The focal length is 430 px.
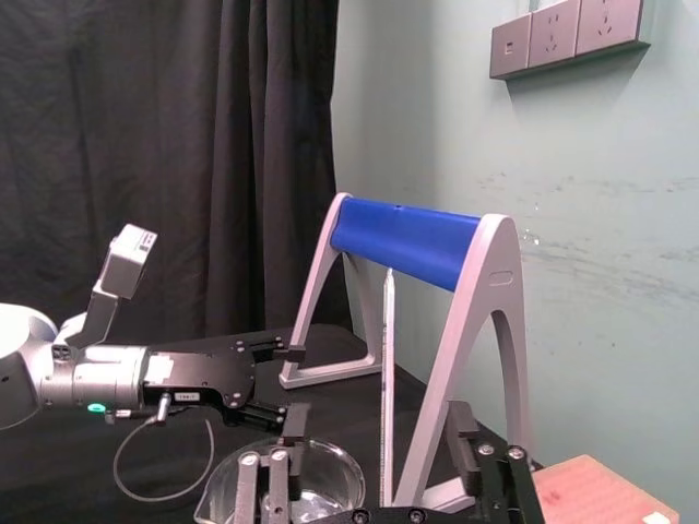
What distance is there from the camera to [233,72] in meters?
1.007

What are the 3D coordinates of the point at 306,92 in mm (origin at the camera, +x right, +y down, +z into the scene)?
(-115, -429, 1041)

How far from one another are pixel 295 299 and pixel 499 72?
0.644 m

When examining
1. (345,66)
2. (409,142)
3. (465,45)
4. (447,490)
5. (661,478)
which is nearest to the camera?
(447,490)

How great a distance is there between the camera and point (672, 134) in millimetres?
563

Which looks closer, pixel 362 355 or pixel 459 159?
pixel 362 355

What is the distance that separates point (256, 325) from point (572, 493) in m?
0.901

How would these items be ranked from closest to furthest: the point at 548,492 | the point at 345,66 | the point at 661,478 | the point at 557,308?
the point at 548,492
the point at 661,478
the point at 557,308
the point at 345,66

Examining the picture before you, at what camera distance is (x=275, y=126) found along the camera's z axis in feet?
3.082

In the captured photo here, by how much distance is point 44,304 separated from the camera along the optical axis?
117.7 cm

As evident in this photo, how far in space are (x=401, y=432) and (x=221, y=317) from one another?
2.298 feet

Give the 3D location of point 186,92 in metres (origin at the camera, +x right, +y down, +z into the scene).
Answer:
(-0.431, -0.455, 1.098)

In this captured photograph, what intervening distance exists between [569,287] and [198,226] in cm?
88.7

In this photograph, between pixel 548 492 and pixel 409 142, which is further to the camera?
pixel 409 142

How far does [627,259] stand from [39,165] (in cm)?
133.5

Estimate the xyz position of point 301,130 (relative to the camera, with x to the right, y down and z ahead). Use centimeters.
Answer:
(-12.6, -33.6, 104.1)

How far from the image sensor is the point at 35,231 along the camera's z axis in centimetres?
113.8

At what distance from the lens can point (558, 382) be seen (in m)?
0.750

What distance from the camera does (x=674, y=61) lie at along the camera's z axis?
0.554 metres

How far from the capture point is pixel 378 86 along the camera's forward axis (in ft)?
3.849

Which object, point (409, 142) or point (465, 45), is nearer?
point (465, 45)

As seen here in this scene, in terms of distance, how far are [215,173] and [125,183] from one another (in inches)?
11.35

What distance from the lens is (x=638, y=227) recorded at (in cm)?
61.0
